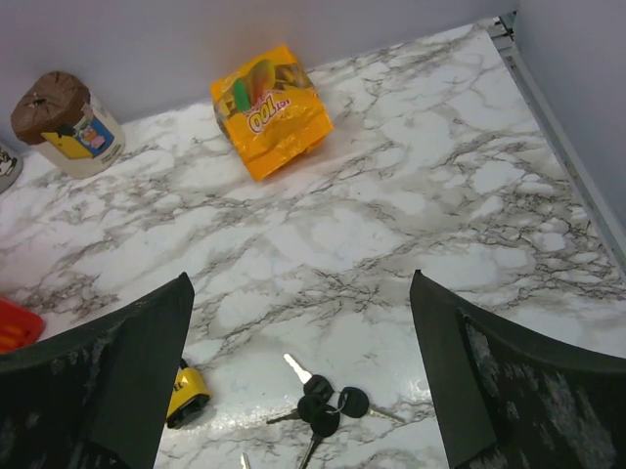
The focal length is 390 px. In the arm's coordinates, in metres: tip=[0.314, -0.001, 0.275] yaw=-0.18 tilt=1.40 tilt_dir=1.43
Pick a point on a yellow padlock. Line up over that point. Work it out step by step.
Yellow padlock: at (187, 393)
Spot straight below the gripper: (375, 389)
Offset right in the picture ≈ -0.185 m
Offset up in the picture ≈ 0.000 m
Picture right, in the arm's axes = (cos(yaw), sin(yaw)) = (cos(-0.18), sin(-0.18)) = (0.984, -0.179)
Picture up, in the arm's axes = (-sin(yaw), cos(yaw)) = (0.179, 0.984)
Move = offset right × picture right + offset up × picture up = -0.185 × (0.984, -0.179) + 0.000 × (0.179, 0.984) = (-0.182, 0.033) m
Target = tip + move = (0.314, -0.001) + (-0.182, 0.033) = (0.132, 0.032) m
Length of the move = √((-0.182)² + 0.033²) = 0.185 m
Lined up before moving (within 0.02 m)? 0.185 ≥ 0.02, so no
